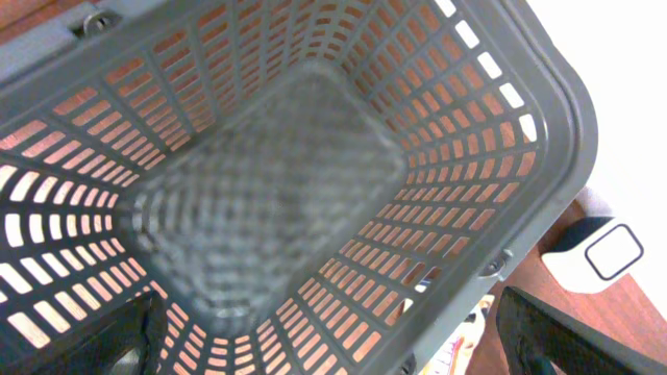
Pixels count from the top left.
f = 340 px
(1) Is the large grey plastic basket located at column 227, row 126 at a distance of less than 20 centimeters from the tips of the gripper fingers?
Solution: no
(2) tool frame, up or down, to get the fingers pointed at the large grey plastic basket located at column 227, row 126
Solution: down
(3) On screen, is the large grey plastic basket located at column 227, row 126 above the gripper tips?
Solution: yes
